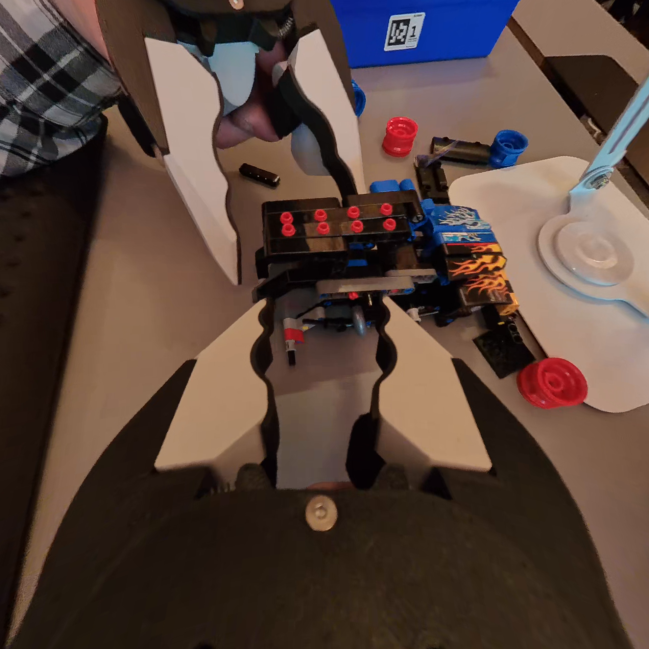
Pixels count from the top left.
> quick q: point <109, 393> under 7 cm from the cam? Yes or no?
no
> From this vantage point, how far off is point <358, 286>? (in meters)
0.138 m
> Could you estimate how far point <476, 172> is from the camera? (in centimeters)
27.4 cm
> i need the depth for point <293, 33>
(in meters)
0.136 m
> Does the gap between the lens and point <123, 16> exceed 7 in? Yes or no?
no
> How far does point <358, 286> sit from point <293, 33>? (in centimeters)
13.1 cm
